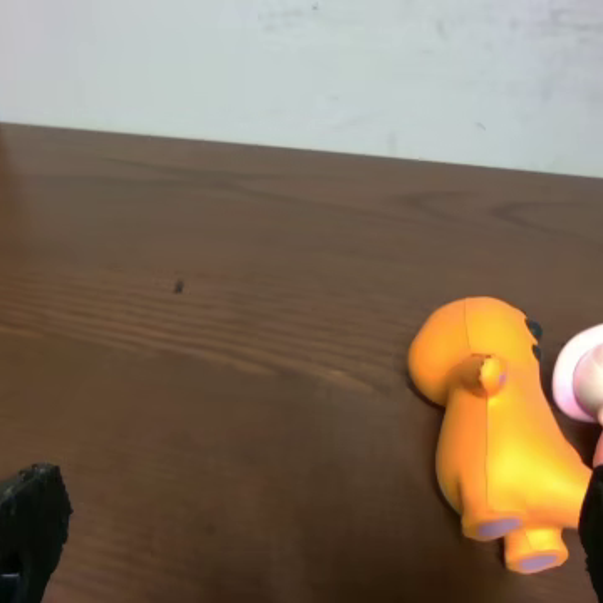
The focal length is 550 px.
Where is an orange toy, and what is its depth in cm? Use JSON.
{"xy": [515, 474], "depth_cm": 22.3}
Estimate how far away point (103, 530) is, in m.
0.253
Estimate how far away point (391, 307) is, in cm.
39.0
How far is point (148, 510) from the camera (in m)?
0.261
